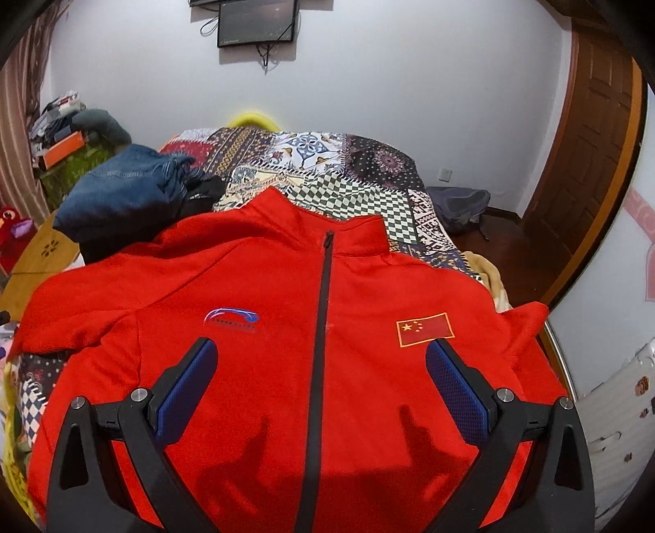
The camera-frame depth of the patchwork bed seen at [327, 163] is 60 centimeters.
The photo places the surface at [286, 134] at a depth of 64 centimeters.
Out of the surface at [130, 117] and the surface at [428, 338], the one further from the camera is the surface at [130, 117].
